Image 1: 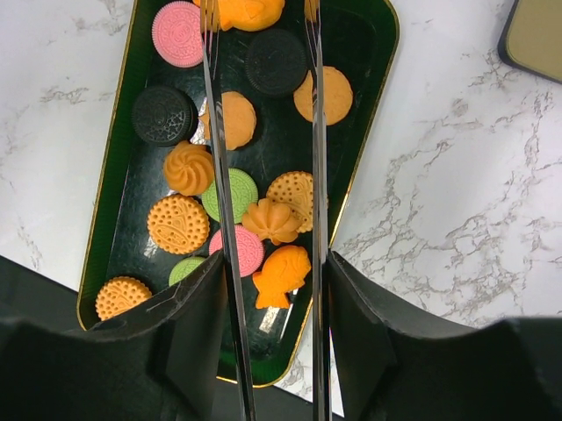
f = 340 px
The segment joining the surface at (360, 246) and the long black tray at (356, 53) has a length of 6 in.
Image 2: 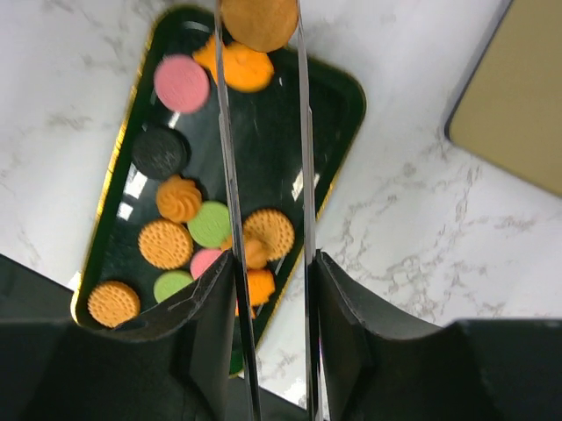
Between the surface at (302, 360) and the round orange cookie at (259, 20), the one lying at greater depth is the surface at (302, 360).
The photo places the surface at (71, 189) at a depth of 12 in.
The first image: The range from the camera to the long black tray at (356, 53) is 10 in.
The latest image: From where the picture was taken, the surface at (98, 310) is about 13 in away.
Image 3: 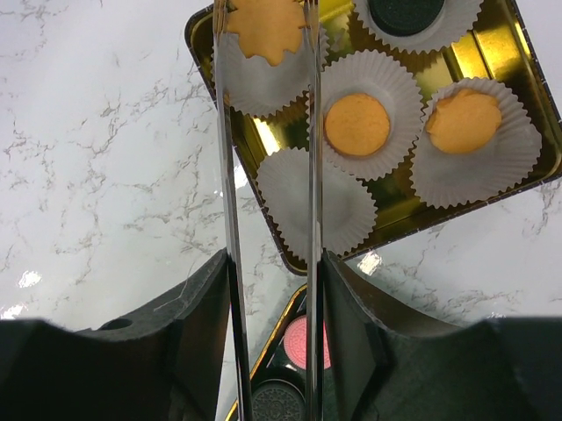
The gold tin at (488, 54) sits 8 in from the camera.
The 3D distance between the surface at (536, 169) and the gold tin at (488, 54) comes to 3 in.
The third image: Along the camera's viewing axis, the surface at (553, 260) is 9 in out.
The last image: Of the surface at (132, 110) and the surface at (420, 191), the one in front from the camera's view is the surface at (420, 191).
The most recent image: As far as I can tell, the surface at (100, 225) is 11 in from the camera.
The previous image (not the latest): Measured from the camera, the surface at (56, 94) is 12 in away.
